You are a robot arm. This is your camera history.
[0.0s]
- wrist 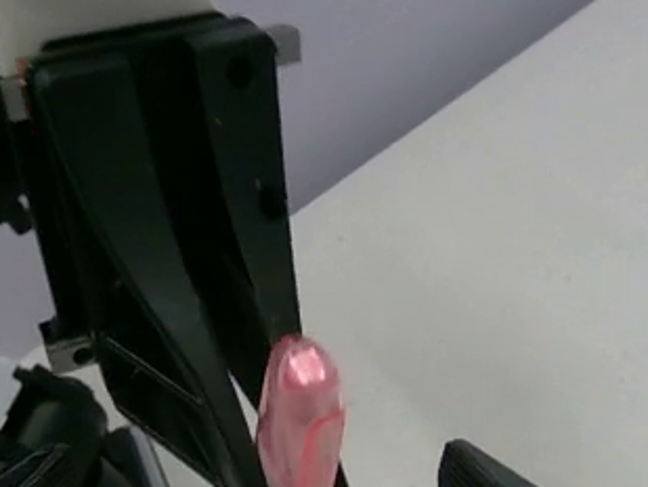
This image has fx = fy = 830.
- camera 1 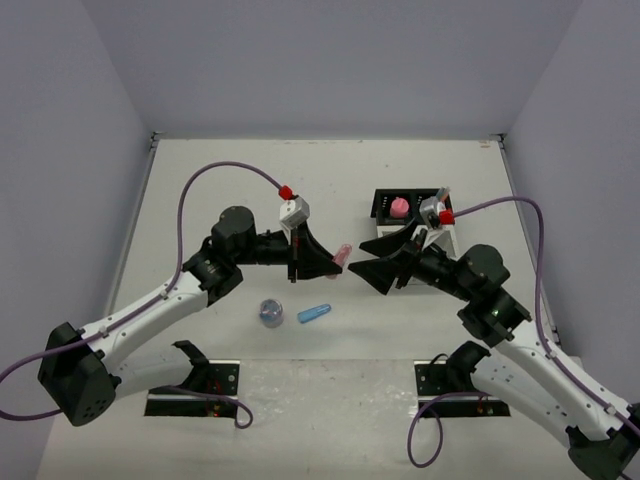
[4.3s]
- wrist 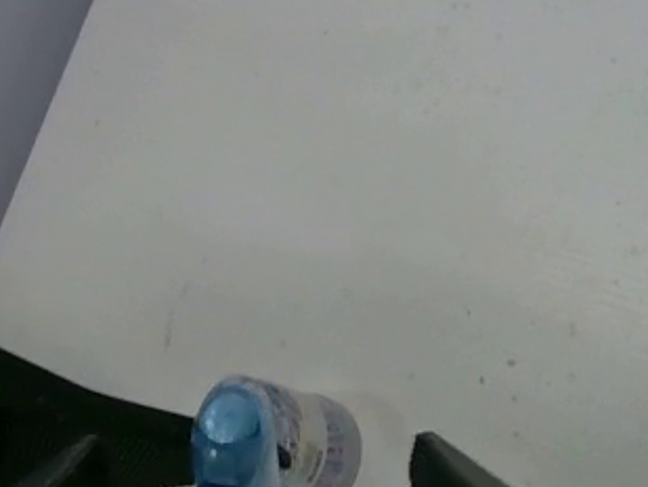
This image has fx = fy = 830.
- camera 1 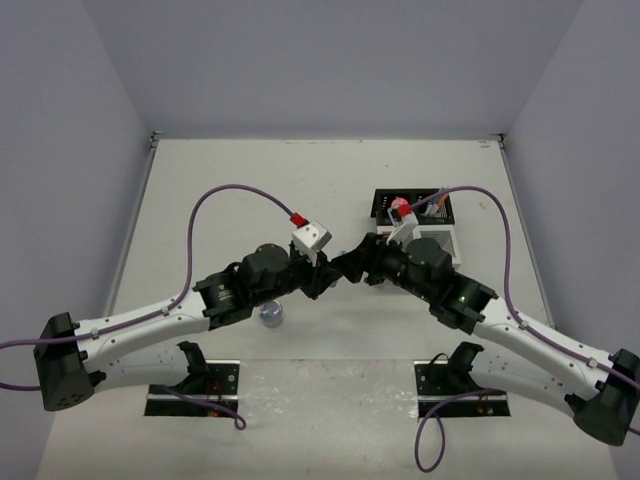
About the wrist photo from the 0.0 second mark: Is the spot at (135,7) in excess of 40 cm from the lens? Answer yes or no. No
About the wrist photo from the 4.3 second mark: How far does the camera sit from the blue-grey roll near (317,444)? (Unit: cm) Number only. 37.1
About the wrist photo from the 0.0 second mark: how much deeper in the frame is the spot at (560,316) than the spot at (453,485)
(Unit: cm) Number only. 43.5
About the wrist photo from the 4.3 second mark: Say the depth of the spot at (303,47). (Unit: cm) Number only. 51.6
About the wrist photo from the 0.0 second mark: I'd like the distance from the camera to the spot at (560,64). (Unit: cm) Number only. 79.8
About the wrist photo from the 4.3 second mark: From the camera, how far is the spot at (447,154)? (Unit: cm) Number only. 42.2
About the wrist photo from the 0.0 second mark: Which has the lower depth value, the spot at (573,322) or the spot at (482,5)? spot at (573,322)
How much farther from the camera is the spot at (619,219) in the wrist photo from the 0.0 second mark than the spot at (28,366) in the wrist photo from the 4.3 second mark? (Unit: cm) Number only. 45.7
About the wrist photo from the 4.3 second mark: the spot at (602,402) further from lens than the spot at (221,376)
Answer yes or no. No
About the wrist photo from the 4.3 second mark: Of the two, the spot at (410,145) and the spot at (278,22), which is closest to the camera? spot at (410,145)
